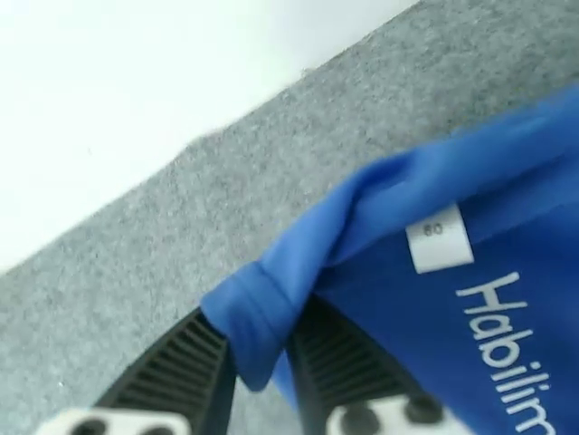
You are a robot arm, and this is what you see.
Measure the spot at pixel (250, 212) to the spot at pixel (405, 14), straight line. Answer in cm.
Approx. 18.2 cm
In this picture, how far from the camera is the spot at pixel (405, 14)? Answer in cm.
Approx. 29.6 cm
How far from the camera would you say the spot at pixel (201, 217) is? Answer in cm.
Approx. 31.7 cm
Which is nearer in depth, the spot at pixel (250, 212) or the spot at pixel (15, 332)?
The spot at pixel (250, 212)
